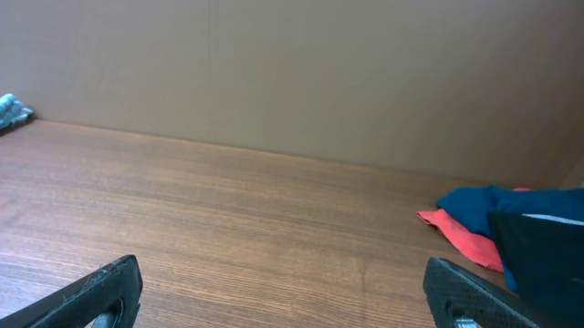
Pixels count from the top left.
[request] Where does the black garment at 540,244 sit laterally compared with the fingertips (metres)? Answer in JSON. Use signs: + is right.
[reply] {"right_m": 0.296}
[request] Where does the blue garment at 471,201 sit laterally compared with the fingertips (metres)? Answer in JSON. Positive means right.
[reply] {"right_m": 0.273}
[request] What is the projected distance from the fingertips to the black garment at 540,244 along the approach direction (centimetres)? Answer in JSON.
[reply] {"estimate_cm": 20.6}
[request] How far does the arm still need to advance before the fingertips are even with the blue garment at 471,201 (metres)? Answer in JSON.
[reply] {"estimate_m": 0.310}
